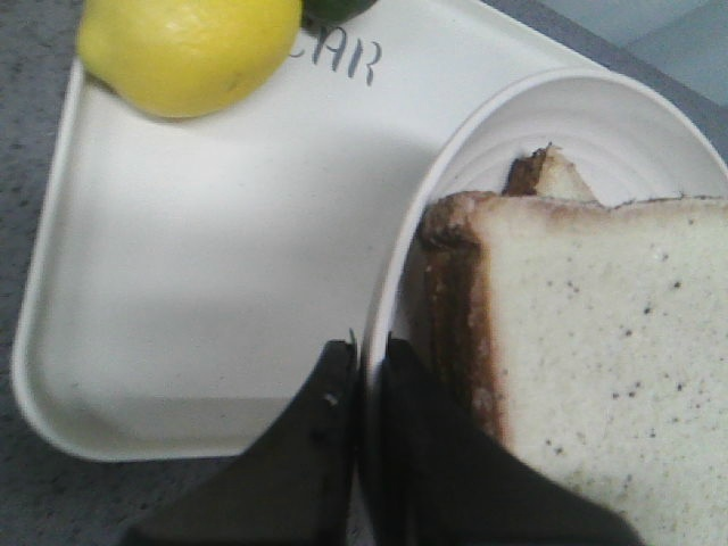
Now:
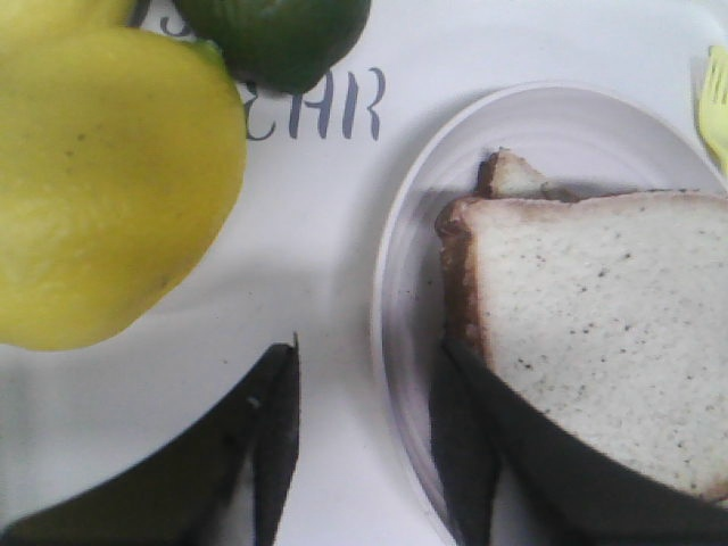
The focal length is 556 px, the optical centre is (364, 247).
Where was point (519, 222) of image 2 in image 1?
moved
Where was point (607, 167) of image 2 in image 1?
hidden
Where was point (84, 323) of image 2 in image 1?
[187, 82]
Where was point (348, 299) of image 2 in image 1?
[333, 178]
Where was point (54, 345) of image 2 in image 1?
[162, 93]
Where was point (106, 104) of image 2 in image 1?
out of view
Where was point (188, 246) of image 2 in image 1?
[260, 58]
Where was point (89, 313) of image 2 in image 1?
[193, 75]
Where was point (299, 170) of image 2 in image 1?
[315, 84]
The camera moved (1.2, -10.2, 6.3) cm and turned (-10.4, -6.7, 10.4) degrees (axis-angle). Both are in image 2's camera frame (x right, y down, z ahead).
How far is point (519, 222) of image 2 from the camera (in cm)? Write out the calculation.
Match in image 1: it moved, so can't triangulate
Depth by eye ≈ 17.7 cm
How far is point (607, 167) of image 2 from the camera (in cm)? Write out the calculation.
Match in image 1: hidden, so can't triangulate
Depth by eye ≈ 26.8 cm
